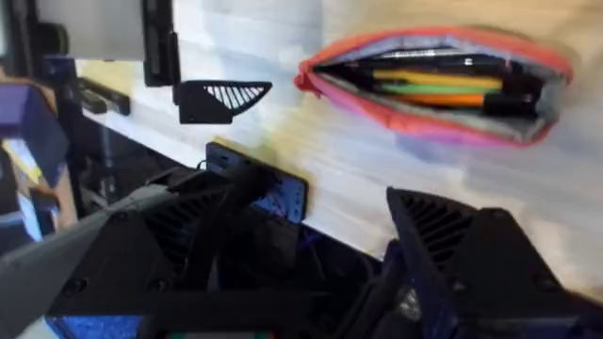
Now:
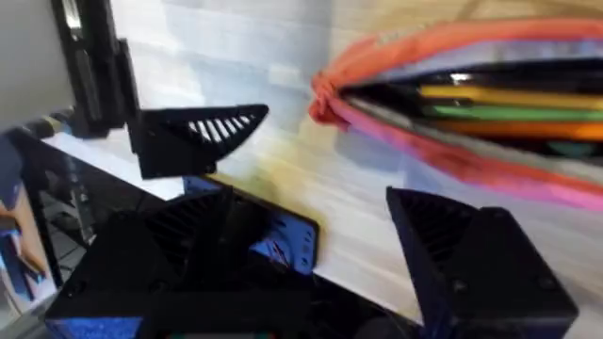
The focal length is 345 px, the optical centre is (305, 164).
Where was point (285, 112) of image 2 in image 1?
[286, 92]
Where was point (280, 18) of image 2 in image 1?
[285, 22]
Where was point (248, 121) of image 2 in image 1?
[256, 92]
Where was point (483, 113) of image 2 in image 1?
[412, 88]
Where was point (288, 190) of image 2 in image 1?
[286, 155]
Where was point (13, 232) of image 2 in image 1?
[53, 208]
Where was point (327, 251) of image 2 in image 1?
[313, 204]
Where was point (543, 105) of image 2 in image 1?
[448, 83]
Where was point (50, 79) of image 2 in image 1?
[136, 50]
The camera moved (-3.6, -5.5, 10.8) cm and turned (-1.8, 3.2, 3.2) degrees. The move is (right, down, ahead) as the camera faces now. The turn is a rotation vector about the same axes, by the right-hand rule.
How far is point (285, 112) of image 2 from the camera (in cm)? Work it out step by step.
Same point in image 1: (286, 92)
Lens distortion: small
Corrected for the turn = (286, 92) rotated by (1.8, -3.2, -3.2) degrees = (262, 82)
Shift in y = 82 - 112 = -30 px
Pixels from centre = 82 - 164 = -82 px
Depth = (focal length × move down - pixels from centre × move ahead) / shift = (345 × (-5.5) - (-82) × 10.8) / (-30) = (-1897.5 - (-885.6)) / (-30) = -1011.9 / (-30) = 33.7 cm
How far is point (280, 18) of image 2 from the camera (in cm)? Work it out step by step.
Same point in image 1: (285, 22)
Lens distortion: small
Corrected for the turn = (285, 22) rotated by (1.8, -3.2, -3.2) degrees = (257, 10)
Shift in x = 257 - 280 = -23 px
Pixels from centre = 257 - 305 = -48 px
Depth = (focal length × move right - pixels from centre × move ahead) / shift = (345 × (-3.6) - (-48) × 10.8) / (-23) = (-1242 - (-518.4)) / (-23) = -723.6 / (-23) = 31.5 cm
